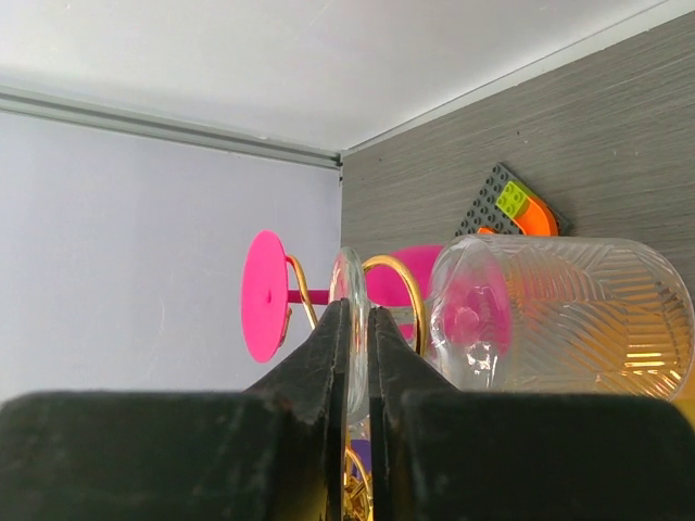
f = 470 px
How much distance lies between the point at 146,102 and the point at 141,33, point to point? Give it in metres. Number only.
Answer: 0.208
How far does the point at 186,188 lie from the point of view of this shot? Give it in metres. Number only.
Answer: 0.827
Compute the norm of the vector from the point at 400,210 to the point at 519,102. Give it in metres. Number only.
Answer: 0.250
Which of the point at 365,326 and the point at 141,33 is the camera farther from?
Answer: point at 141,33
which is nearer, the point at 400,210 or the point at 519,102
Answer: point at 519,102
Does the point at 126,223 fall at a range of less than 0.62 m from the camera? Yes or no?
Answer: no
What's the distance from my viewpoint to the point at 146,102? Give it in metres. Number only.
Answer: 0.718
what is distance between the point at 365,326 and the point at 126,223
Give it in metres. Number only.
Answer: 0.753
